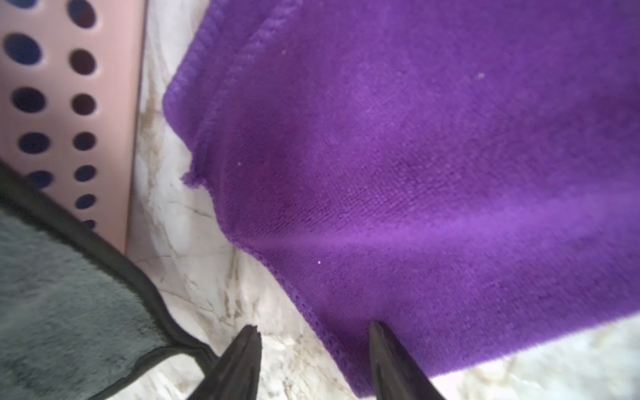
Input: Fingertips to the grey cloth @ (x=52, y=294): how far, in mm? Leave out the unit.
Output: 104
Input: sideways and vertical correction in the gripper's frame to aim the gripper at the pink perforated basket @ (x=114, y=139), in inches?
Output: left: 3.6; up: 2.7
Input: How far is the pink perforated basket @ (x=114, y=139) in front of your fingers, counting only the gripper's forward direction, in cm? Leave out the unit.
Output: 4.2
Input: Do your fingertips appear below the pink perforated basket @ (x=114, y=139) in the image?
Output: yes
